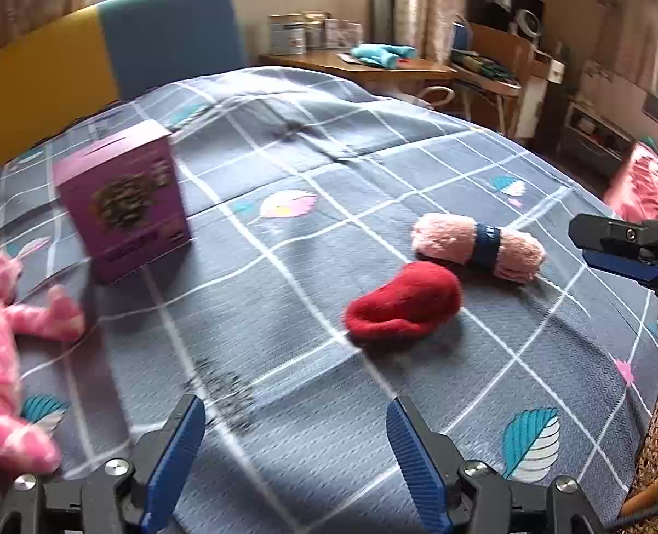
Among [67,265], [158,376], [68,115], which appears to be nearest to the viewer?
[158,376]

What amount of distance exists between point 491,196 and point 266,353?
1.185 ft

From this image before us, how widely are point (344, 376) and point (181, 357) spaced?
0.118 meters

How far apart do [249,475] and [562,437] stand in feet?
0.724

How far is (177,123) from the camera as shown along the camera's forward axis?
0.493 meters

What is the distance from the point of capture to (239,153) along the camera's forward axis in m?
0.457

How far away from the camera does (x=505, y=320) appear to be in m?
0.260

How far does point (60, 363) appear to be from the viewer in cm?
20.2

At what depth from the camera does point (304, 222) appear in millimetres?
341

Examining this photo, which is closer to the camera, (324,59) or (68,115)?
(68,115)

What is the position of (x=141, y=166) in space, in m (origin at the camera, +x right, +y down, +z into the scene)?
(-0.148, -0.086, 0.233)

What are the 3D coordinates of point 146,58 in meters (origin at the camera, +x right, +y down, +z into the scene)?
(-0.440, -0.560, 0.650)

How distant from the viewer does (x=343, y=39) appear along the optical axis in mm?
1197

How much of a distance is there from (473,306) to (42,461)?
34.3 cm

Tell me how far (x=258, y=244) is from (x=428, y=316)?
0.169 m

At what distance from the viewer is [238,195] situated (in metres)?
0.377

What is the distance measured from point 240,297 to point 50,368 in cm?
17.9

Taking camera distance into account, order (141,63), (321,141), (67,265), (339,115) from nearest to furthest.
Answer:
(67,265) < (321,141) < (339,115) < (141,63)

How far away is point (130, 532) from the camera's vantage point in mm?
45

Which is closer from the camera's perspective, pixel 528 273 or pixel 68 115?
pixel 528 273

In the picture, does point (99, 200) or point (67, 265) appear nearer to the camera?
point (99, 200)

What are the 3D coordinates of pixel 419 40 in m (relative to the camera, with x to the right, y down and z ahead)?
(0.436, -1.050, 1.250)

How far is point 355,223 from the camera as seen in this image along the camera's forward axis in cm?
34.6
